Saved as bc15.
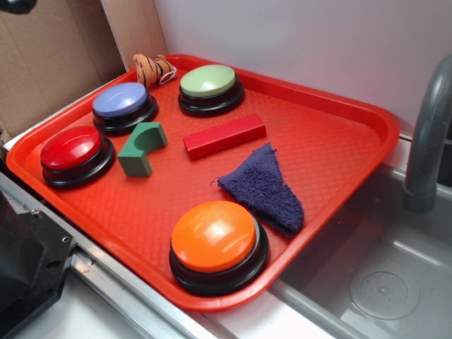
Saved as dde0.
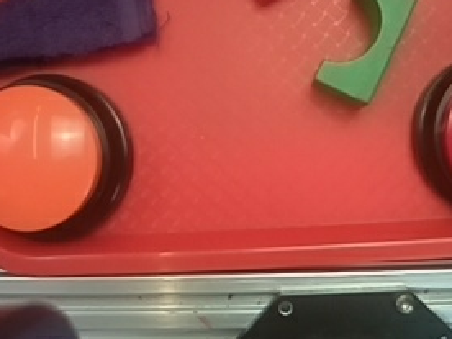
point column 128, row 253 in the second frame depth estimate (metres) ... 0.281
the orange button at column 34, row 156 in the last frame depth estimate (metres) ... 0.263
